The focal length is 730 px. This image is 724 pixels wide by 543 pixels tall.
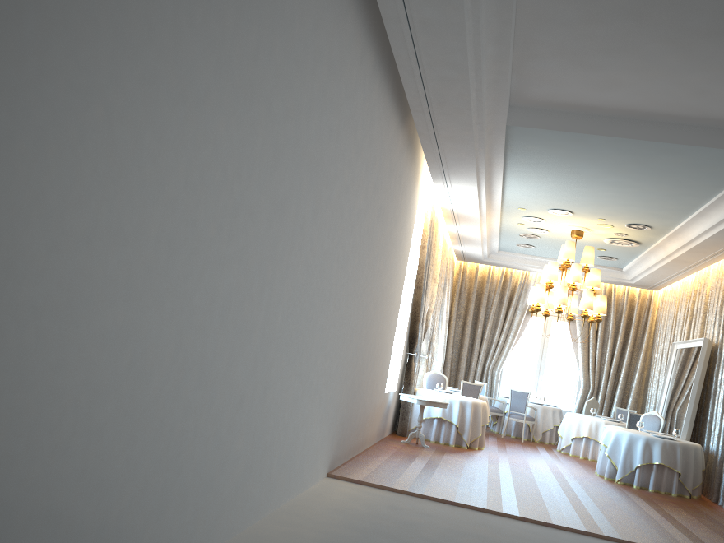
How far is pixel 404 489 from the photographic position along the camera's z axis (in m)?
7.76

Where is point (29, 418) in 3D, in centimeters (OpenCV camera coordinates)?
(-116, 51, 251)

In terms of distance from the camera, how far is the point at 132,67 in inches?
111

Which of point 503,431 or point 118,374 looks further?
point 503,431

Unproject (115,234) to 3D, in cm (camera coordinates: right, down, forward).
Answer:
(-98, -15, 287)

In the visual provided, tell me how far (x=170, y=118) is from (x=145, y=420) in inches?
54.7

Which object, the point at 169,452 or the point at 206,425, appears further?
the point at 206,425

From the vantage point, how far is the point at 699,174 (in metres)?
9.38

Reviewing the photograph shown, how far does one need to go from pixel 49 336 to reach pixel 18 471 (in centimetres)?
47

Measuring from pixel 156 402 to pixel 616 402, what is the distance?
1630cm

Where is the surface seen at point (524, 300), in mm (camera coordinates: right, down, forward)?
(4122, 742, 18644)

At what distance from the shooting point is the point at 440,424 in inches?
502

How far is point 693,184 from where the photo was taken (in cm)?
987

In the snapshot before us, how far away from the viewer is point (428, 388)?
14.5 m

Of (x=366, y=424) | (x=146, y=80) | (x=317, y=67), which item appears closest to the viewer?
(x=146, y=80)

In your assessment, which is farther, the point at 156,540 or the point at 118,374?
the point at 156,540

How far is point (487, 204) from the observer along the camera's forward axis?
12.7m

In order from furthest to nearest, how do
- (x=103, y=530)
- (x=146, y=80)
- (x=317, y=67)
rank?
(x=317, y=67) > (x=103, y=530) > (x=146, y=80)

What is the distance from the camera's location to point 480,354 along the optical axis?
61.1 ft

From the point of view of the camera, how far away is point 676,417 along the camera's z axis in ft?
44.4

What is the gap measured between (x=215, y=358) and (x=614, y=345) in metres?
16.0

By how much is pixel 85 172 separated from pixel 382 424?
30.9 ft

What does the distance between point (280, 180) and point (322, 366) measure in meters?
2.51
